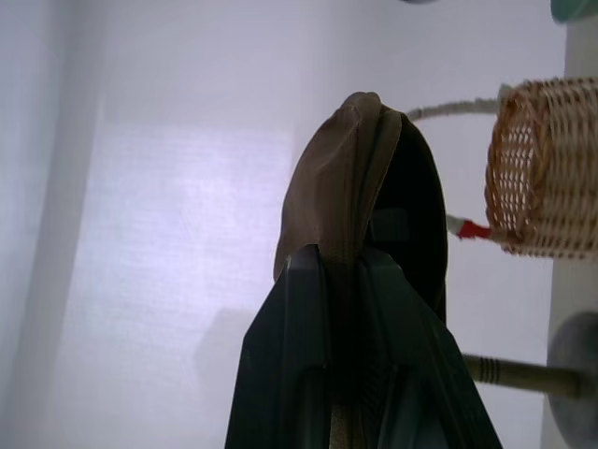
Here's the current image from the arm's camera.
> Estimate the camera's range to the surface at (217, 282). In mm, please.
Maybe 646mm.
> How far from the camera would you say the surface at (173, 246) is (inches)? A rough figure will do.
Depth: 26in.
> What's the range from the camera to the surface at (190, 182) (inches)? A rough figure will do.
Roughly 26in from the viewpoint.
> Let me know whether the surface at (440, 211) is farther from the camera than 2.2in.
yes
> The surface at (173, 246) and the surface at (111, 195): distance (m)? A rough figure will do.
approx 0.16m
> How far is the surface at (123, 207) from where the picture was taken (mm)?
The surface at (123, 207) sits about 675mm away.
